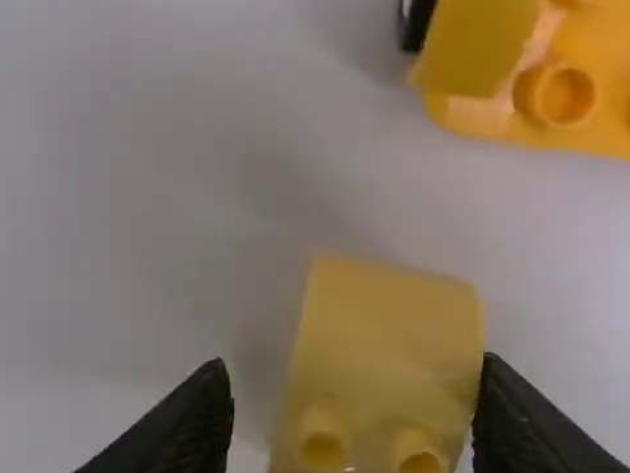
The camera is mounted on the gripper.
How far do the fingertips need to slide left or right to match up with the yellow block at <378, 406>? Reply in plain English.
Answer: Lining my fingers up with the yellow block at <378, 406> takes a sideways move of 0.004m right.
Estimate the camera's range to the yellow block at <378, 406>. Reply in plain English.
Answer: In camera coordinates, the yellow block at <378, 406> has a depth of 0.078m.
